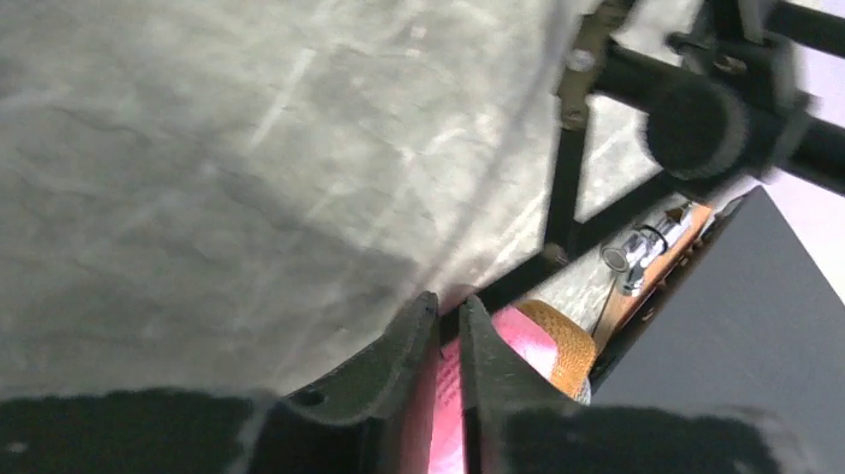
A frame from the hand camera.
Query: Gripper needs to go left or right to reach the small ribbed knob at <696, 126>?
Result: Right
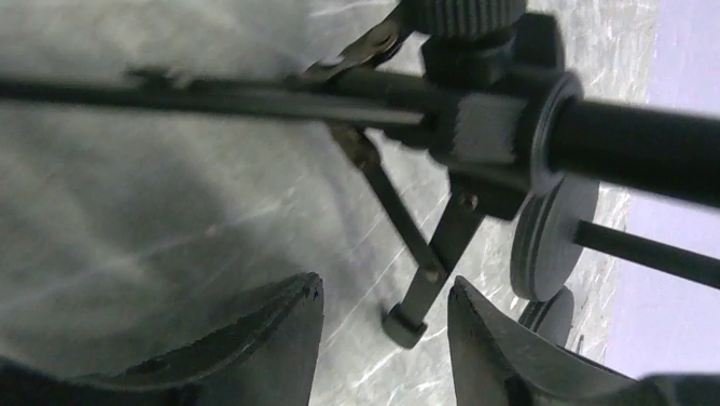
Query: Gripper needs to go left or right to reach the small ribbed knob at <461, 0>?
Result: Right
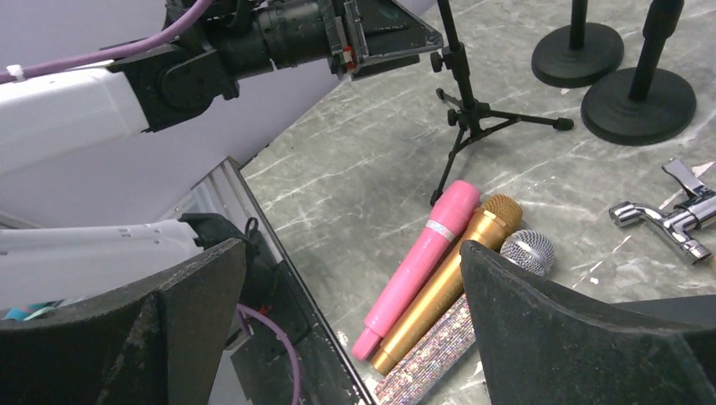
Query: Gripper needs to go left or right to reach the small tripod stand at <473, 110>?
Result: Right
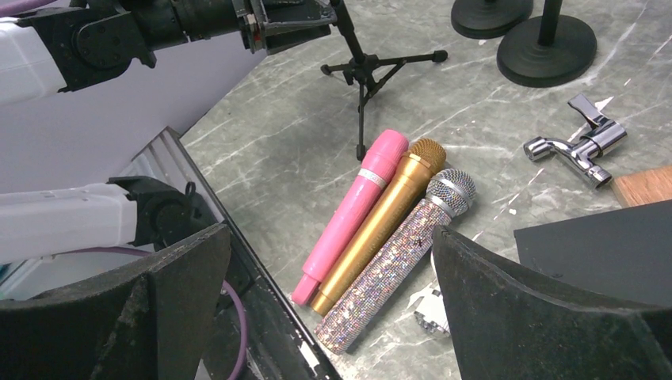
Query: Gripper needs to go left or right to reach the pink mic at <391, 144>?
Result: Right
